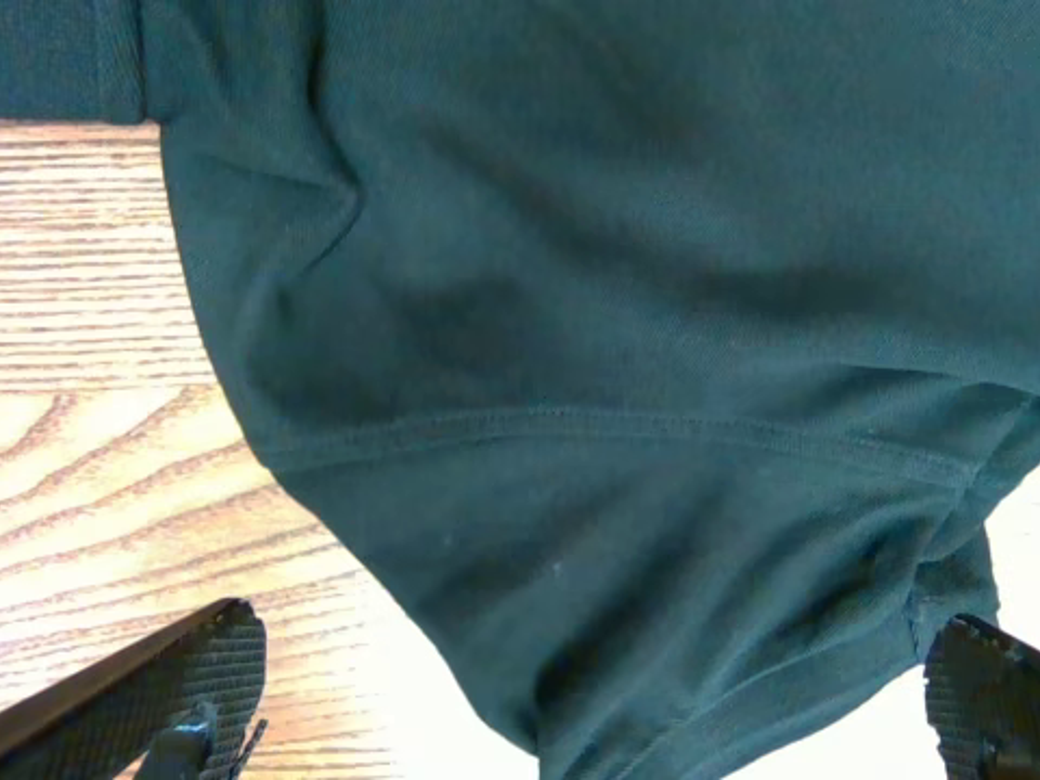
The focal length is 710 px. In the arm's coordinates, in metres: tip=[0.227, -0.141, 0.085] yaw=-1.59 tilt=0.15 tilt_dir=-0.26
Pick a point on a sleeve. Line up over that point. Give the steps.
Sleeve: pixel (18, 57)
Spot straight below the gripper: (586, 422)
Gap right in the image ≈ -0.107 m
Gap up in the image ≈ 0.080 m
Image right, in the arm's axes = (cos(yaw), sin(yaw)) = (cos(-1.59), sin(-1.59)) = (-0.019, -1.000)
Image up, in the arm's axes = (-sin(yaw), cos(yaw)) = (1.000, -0.019)
Move = gap right × image right + gap up × image up = -0.107 × (-0.019, -1.000) + 0.080 × (1.000, -0.019) = (0.082, 0.105) m
New position = tip + move = (0.227, -0.141) + (0.082, 0.105) = (0.309, -0.036) m
Distance to move = √(0.082² + 0.105²) = 0.133 m
Lined up before the move (within 0.02 m)? 0.133 ≥ 0.02, so no
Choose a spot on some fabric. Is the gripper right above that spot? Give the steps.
Fabric: pixel (681, 278)
Spot straight below the gripper: (586, 422)
Gap right in the image ≈ 0.022 m
Gap up in the image ≈ 0.036 m
Image right, in the arm's axes = (cos(yaw), sin(yaw)) = (cos(-1.59), sin(-1.59)) = (-0.019, -1.000)
Image up, in the arm's axes = (-sin(yaw), cos(yaw)) = (1.000, -0.019)
Move = gap right × image right + gap up × image up = 0.022 × (-0.019, -1.000) + 0.036 × (1.000, -0.019) = (0.036, -0.023) m
New position = tip + move = (0.227, -0.141) + (0.036, -0.023) = (0.263, -0.164) m
Distance to move = √(0.036² + (-0.023)²) = 0.043 m
Lined up (within 0.02 m)? 0.043 ≥ 0.02, so no
